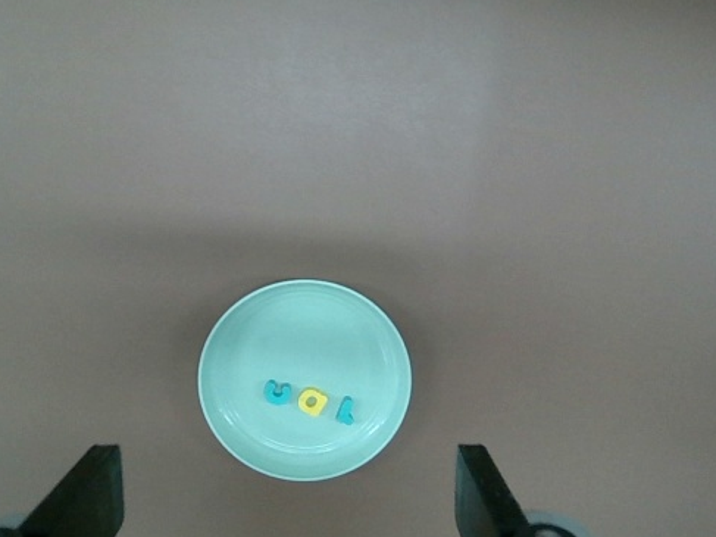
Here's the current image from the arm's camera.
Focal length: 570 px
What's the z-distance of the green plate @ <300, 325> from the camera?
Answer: The green plate @ <300, 325> sits about 21 in away.
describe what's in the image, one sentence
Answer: A light turquoise plate holding three small blue and yellow pieces sits on a plain grey-brown surface, with dark gripper fingers at the bottom corners.
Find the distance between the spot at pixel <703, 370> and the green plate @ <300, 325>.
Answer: Close to 16 in.
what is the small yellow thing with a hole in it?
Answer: a toy letter or number piece
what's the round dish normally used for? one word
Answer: Eating
